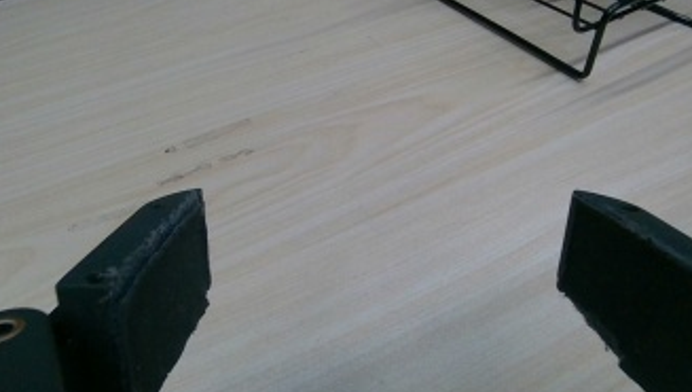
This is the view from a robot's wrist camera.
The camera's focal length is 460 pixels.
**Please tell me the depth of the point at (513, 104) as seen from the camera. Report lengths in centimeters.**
26.1 cm.

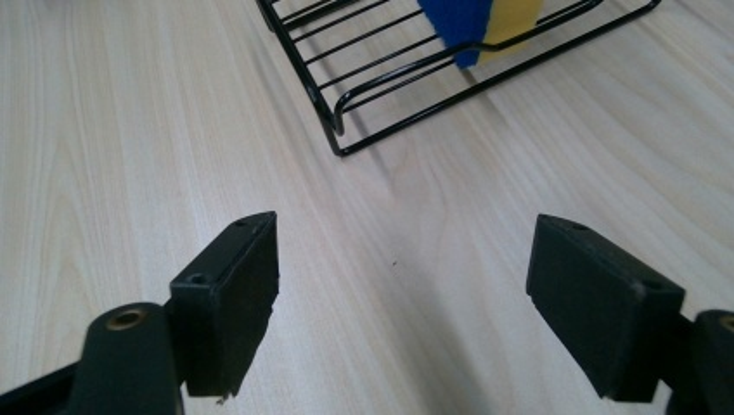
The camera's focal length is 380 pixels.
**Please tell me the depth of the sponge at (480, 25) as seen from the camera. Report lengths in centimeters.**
14.9 cm.

